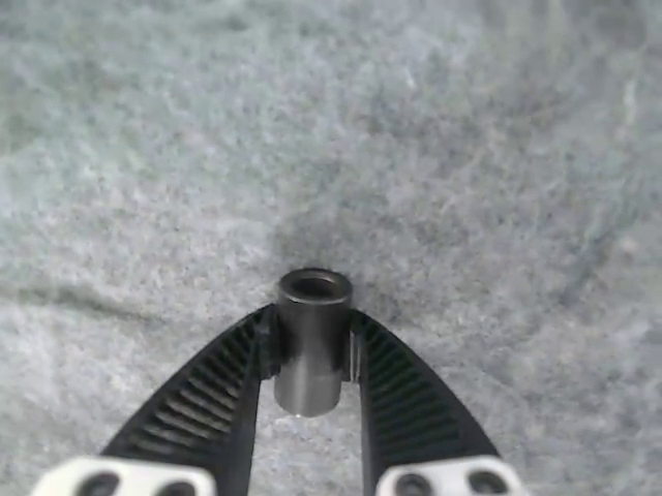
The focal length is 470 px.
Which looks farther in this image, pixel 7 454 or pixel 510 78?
pixel 7 454

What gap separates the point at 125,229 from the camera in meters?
0.12

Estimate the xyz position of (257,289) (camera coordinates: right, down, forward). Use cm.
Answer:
(-2.2, 1.1, 12.2)

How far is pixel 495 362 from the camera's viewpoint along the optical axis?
0.421ft

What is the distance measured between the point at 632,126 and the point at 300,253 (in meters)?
0.08

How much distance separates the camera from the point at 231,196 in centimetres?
11.2

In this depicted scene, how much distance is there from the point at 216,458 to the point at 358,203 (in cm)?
6.2

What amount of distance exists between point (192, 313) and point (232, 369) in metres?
0.03

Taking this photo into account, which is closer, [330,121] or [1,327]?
[330,121]

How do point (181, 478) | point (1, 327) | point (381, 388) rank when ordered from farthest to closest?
1. point (1, 327)
2. point (381, 388)
3. point (181, 478)

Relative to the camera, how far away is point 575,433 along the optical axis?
0.14 metres

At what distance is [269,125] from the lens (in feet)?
0.34

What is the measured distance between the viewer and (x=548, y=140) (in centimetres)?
10.5

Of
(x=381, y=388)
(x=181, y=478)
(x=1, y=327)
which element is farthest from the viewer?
(x=1, y=327)

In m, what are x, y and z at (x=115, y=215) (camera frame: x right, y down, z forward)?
(-0.055, -0.008, 0.115)

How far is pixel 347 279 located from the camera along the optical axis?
0.387 ft

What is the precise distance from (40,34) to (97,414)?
0.10m

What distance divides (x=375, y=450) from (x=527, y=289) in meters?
0.06

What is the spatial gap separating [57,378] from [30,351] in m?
0.01

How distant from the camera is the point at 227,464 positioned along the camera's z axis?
0.08 meters

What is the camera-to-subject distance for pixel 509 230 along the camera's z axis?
0.11 m

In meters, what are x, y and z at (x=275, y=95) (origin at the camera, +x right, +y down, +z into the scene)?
(-0.014, -0.034, 0.102)

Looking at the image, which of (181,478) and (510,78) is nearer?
(181,478)
